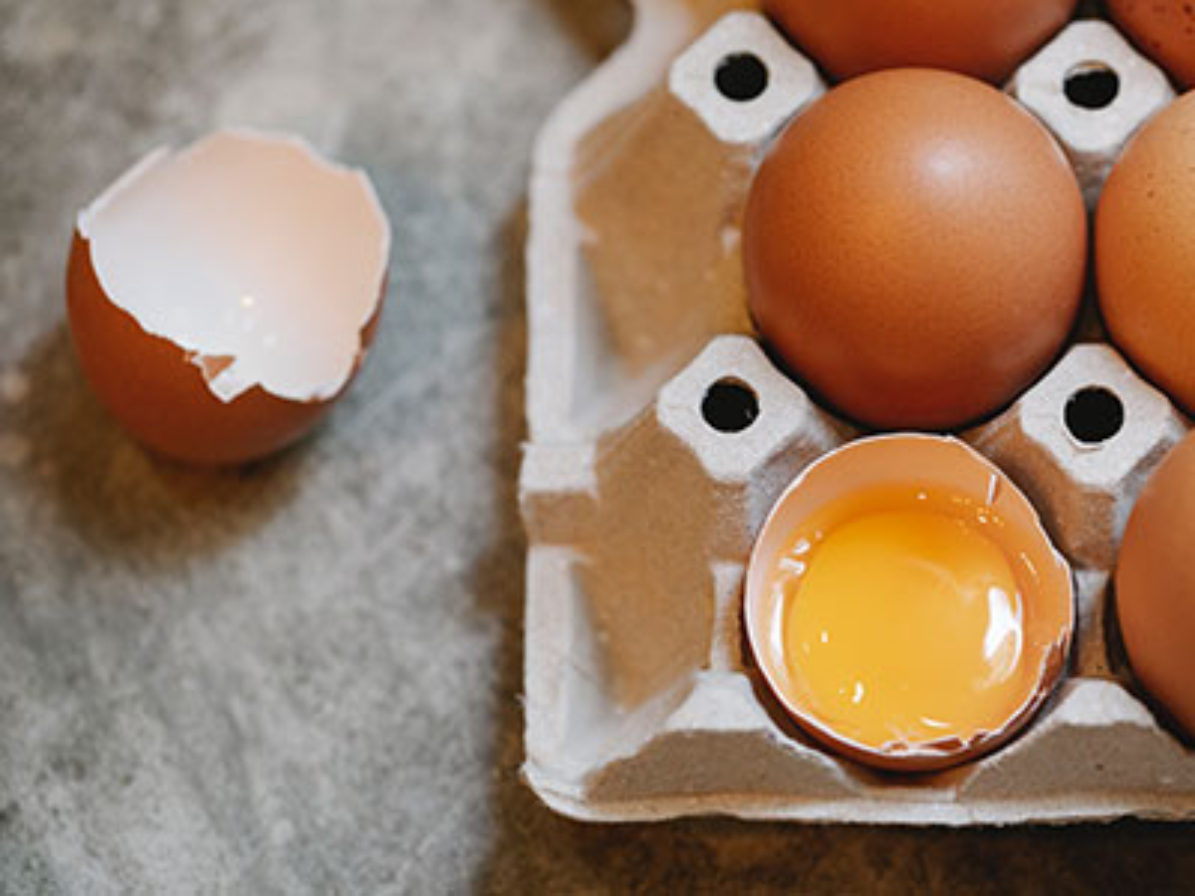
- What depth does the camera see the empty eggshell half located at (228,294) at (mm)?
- 360 millimetres
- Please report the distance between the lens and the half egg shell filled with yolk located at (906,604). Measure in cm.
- 31.5 centimetres
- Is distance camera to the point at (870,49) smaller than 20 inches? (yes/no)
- yes
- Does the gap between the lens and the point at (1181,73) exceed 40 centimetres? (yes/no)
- no
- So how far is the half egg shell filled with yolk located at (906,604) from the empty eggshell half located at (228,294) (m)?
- 0.111 metres
